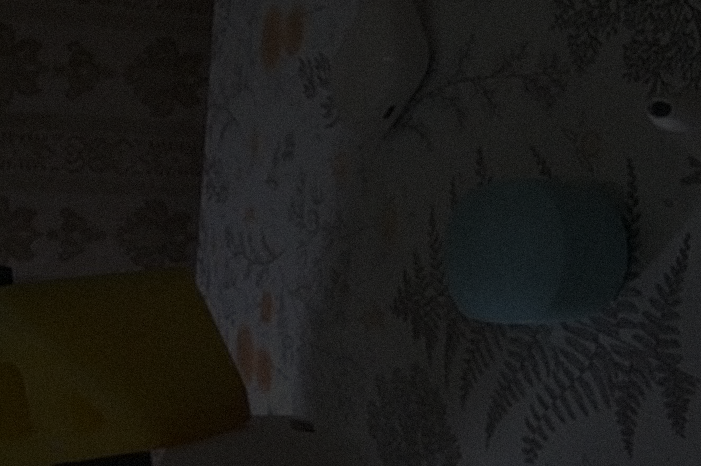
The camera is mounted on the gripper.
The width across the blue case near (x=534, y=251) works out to thirty-nine millimetres.
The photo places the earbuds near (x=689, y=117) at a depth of one hundred eighty-seven millimetres.
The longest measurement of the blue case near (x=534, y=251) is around fifty-five millimetres.
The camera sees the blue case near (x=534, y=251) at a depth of two hundred seventeen millimetres.
